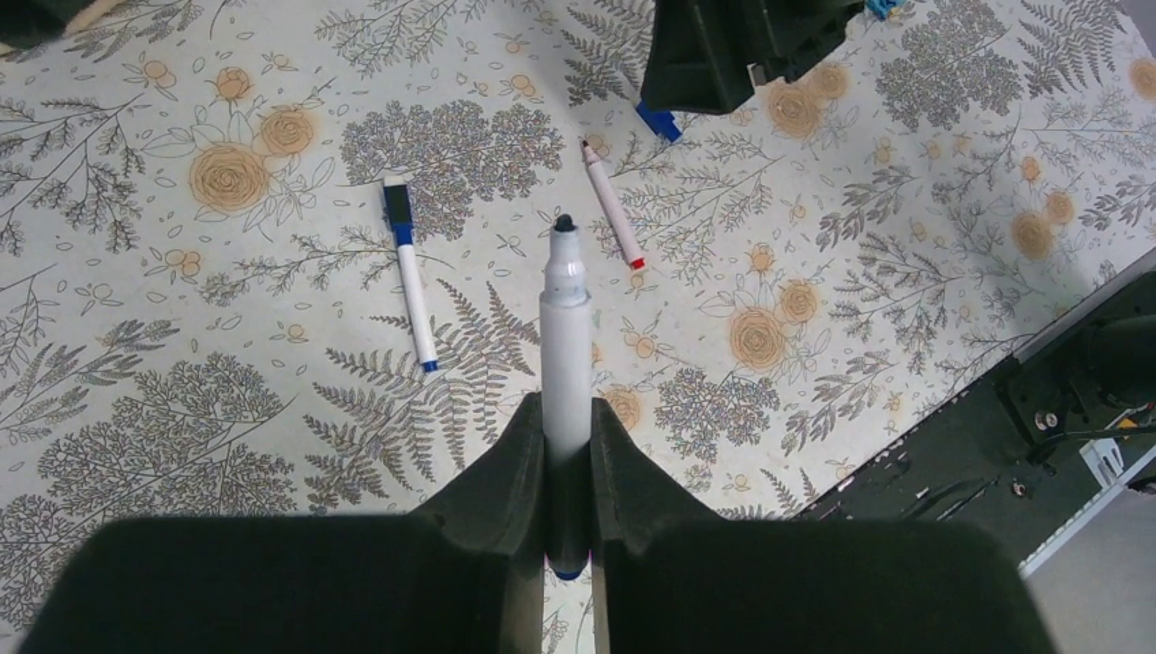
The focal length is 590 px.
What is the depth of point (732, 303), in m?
0.38
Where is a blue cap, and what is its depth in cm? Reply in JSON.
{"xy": [668, 130], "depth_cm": 37.9}
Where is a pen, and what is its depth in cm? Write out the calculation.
Position in the image: (398, 217)
Edge pixels: (392, 178), (427, 371)
Size in pixels = sqrt((427 - 392)^2 + (371 - 178)^2) = 196 px
Real size: about 11.0 cm
Depth = focal length * real size / size in pixels = 590 * 11.0 / 196 = 33.1 cm
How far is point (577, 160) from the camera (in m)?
0.37
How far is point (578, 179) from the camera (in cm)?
36.8
